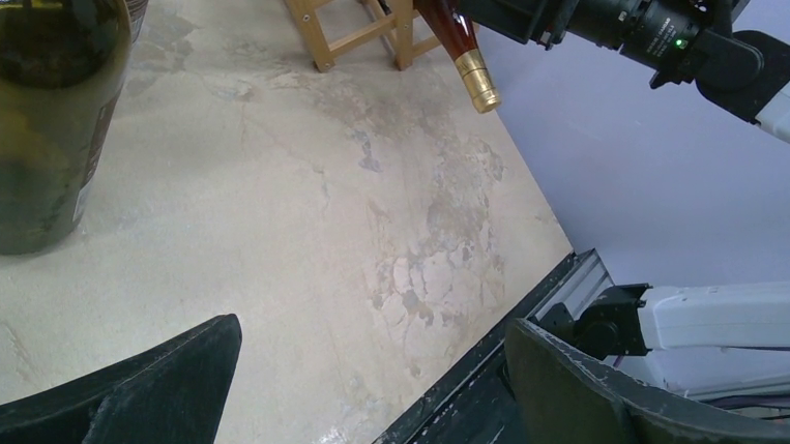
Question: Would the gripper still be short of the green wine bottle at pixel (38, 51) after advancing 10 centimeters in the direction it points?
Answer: no

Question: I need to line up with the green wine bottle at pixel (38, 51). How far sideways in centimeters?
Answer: left by 12.0 centimeters

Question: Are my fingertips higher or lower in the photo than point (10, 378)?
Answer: higher

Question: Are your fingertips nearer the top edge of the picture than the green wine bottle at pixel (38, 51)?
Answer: no

